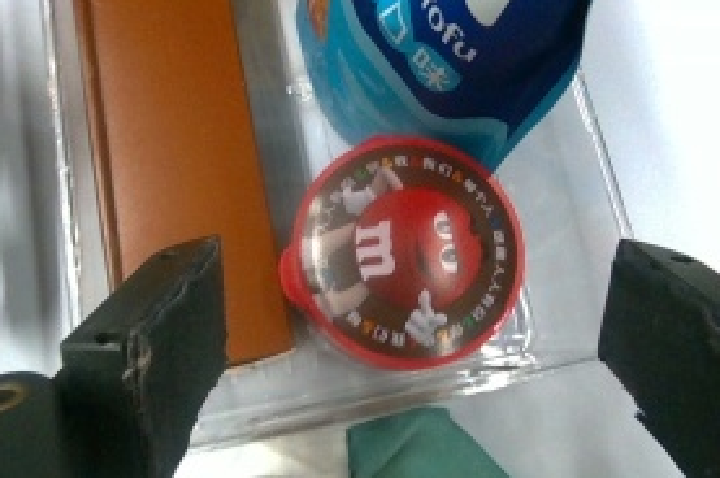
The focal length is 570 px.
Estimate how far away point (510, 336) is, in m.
0.23
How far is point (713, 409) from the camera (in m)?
0.07
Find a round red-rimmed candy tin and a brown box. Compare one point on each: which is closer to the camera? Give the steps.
Round red-rimmed candy tin: at (401, 255), depth: about 14.3 cm
Brown box: at (172, 138), depth: about 16.9 cm
Depths: 14.3 < 16.9
Closer: round red-rimmed candy tin
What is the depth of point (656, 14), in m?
0.28
